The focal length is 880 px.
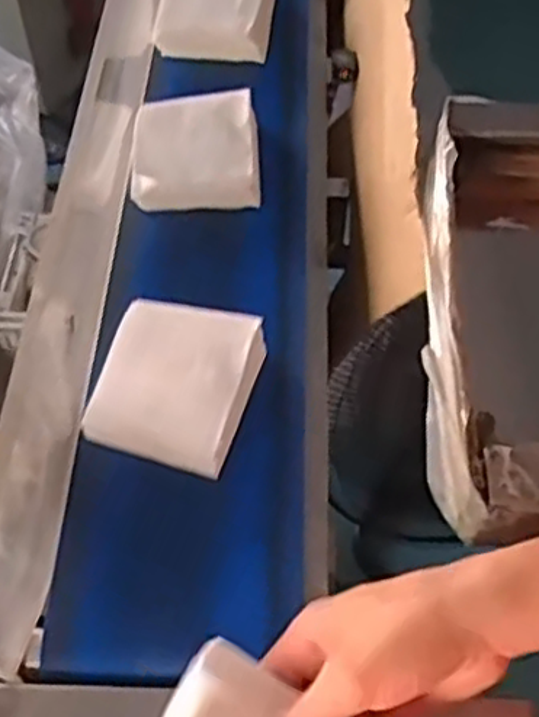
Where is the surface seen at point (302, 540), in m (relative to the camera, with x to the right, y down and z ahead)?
(0.020, 0.111, 0.535)

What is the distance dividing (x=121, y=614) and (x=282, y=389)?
0.17 m

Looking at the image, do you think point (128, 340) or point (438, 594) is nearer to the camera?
point (438, 594)

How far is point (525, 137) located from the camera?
610 millimetres

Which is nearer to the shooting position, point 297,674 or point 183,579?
point 297,674

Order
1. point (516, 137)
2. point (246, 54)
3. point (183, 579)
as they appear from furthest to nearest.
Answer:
point (246, 54)
point (516, 137)
point (183, 579)

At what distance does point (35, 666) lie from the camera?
1.589 feet

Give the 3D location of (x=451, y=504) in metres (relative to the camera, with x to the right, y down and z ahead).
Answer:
(0.103, 0.083, 0.502)

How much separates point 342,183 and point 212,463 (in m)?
0.30

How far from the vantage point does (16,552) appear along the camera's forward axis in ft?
1.50

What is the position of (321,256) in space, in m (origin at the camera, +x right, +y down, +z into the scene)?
(0.040, -0.079, 0.676)

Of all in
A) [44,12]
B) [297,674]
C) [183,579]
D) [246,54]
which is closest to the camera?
[297,674]

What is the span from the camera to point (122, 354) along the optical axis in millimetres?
554

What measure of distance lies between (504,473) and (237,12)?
0.53 meters

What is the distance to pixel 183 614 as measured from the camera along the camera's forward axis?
516 mm

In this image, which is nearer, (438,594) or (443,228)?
(438,594)

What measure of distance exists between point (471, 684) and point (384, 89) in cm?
47.8

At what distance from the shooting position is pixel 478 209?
632 millimetres

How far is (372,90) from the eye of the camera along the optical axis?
73.5 centimetres

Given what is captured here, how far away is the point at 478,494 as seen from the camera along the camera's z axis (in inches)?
17.83

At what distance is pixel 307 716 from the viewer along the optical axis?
0.38 metres

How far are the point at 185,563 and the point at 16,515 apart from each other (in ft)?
0.40
